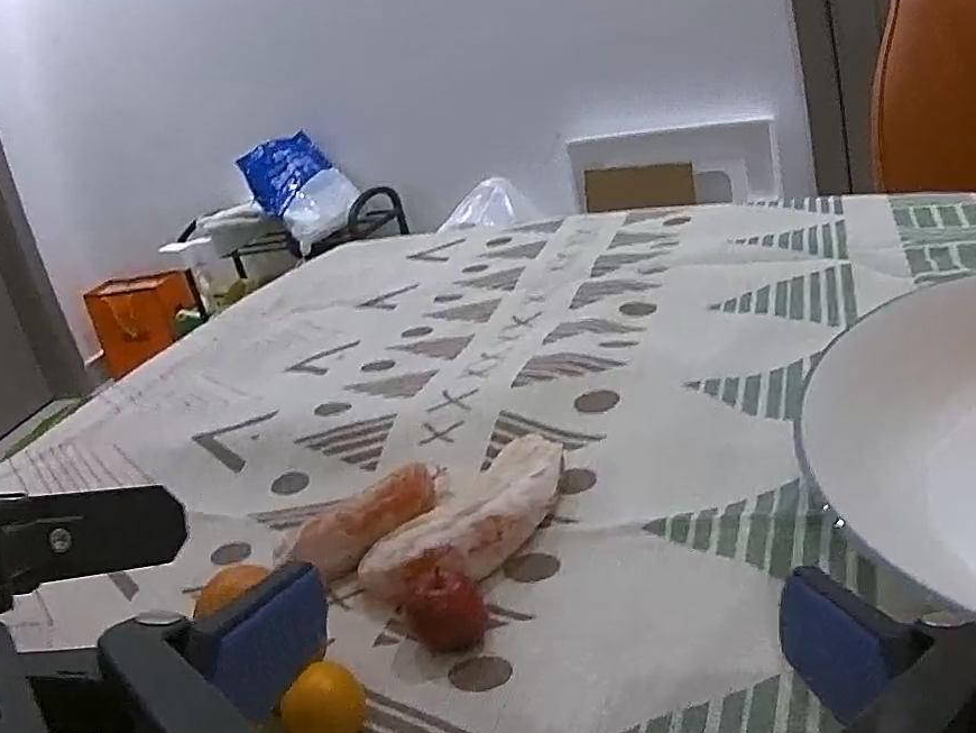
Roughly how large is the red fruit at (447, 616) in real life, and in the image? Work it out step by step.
Physical size ≈ 2.5 cm
Opposite edges: (427, 574), (464, 649)
Size in pixels = sqrt((464 - 427)^2 + (649 - 574)^2) = 84 px
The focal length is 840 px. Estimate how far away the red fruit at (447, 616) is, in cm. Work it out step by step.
Distance = focal length * physical size / size in pixels = 840 * 2.5 / 84 = 25.0 cm
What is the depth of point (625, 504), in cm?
28.2
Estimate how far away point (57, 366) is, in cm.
254.6
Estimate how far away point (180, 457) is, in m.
0.378
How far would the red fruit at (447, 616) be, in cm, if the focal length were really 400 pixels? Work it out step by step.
Distance = focal length * physical size / size in pixels = 400 * 2.5 / 84 = 11.9 cm
